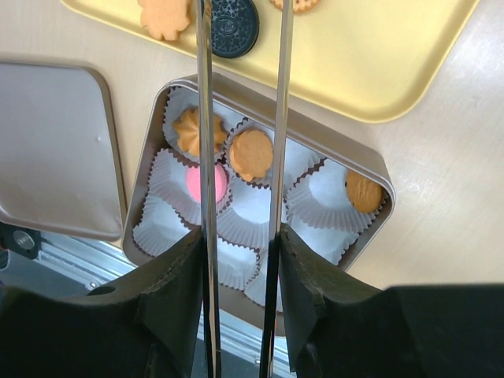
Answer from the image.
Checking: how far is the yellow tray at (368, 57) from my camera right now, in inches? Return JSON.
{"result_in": 8.7}
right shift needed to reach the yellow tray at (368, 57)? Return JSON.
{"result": true}
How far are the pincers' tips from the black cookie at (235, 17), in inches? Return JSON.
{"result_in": 6.4}
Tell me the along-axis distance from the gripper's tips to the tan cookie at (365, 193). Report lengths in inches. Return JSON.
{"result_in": 2.6}
